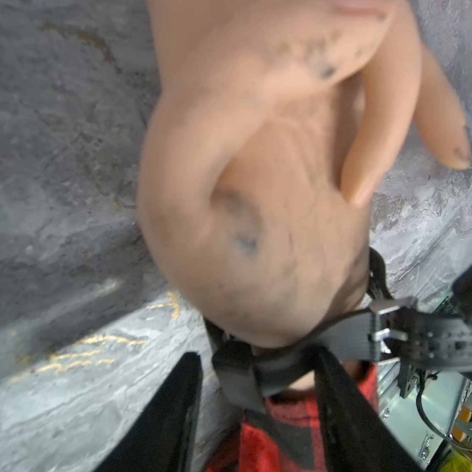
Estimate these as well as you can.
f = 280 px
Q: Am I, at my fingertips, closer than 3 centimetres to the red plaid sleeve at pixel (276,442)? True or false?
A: false
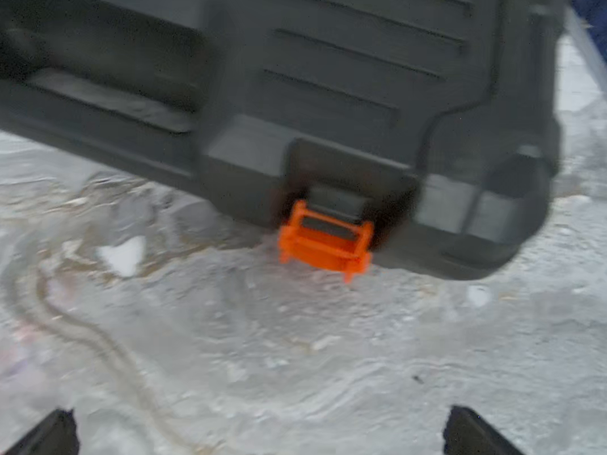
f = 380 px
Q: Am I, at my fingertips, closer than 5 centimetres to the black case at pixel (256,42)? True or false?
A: false
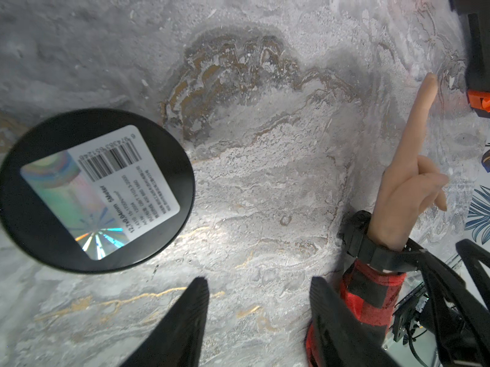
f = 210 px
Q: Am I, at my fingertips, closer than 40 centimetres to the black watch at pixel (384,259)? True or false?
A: true
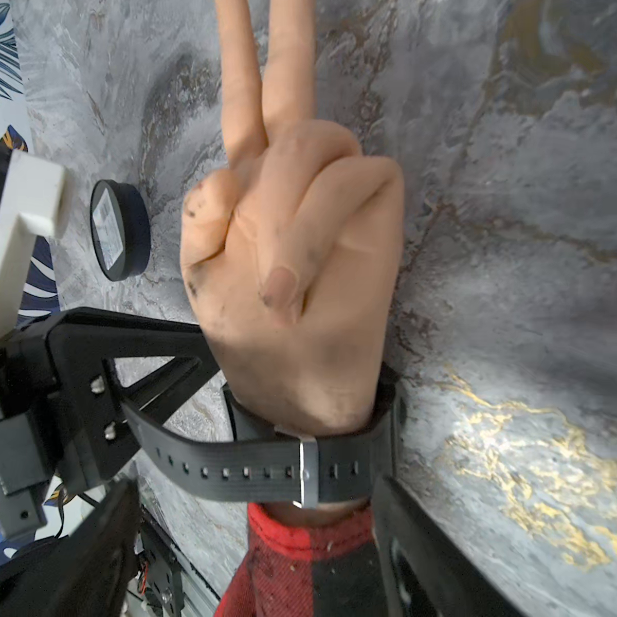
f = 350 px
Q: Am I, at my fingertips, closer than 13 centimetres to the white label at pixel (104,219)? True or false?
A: false
